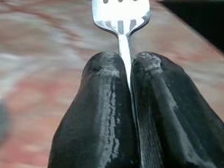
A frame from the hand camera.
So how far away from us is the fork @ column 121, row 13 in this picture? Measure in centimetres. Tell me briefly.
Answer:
I'd estimate 12.9 cm.
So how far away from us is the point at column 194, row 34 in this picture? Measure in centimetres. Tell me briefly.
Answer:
I'd estimate 51.7 cm.
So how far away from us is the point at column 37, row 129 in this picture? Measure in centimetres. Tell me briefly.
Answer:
I'd estimate 26.3 cm.
